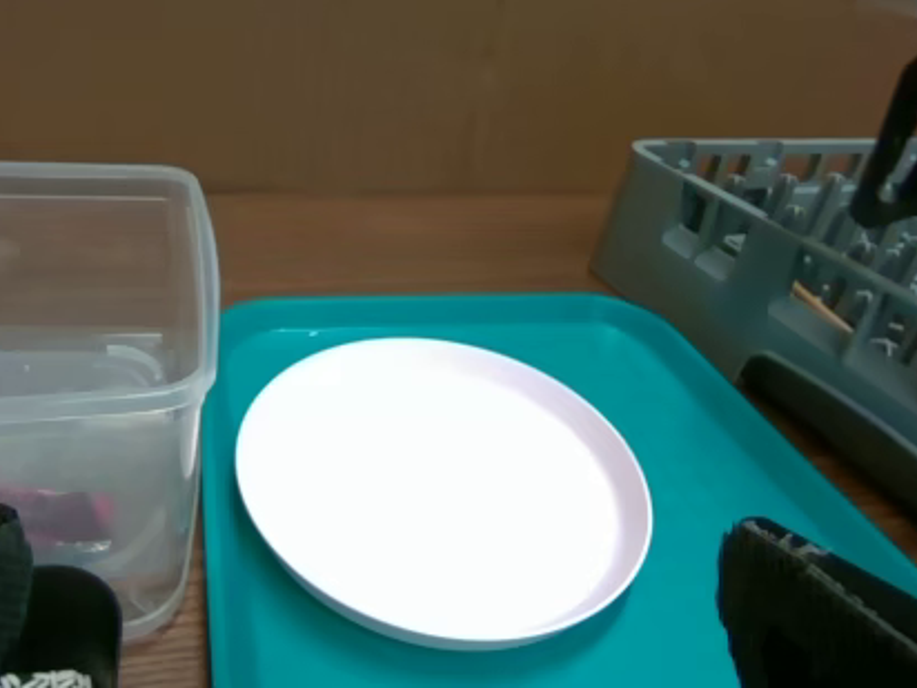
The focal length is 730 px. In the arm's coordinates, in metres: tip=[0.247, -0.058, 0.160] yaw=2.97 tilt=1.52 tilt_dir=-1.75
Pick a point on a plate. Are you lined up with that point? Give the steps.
Plate: at (444, 486)
Going straight down, the gripper lands: below the image
Gap right in the image ≈ 0.054 m
Gap up in the image ≈ 0.182 m
Image right, in the arm's axes = (cos(yaw), sin(yaw)) = (cos(2.97), sin(2.97)) = (-0.985, 0.171)
Image up, in the arm's axes = (-sin(yaw), cos(yaw)) = (-0.171, -0.985)
Move = gap right × image right + gap up × image up = 0.054 × (-0.985, 0.171) + 0.182 × (-0.171, -0.985) = (-0.084, -0.170) m
New position = tip + move = (0.247, -0.058) + (-0.084, -0.170) = (0.163, -0.228) m
Length of the move = √((-0.084)² + (-0.170)²) = 0.190 m
Lined up (within 0.02 m)? 0.190 ≥ 0.02, so no
